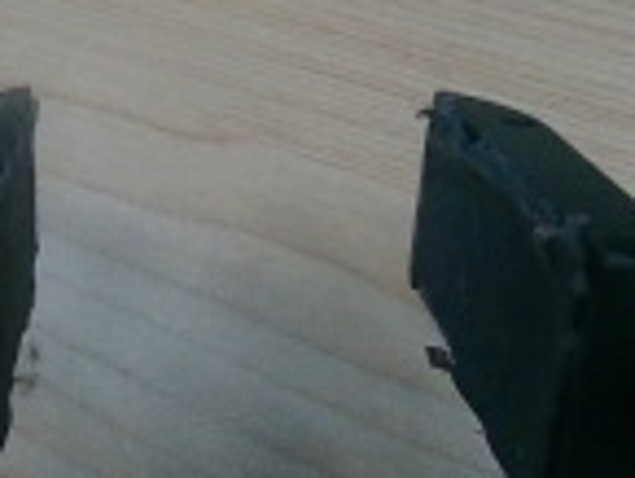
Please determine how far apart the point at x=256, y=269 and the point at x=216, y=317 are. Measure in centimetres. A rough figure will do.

1 centimeter

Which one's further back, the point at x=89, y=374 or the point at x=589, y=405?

The point at x=89, y=374

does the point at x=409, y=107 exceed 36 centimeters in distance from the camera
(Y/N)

N

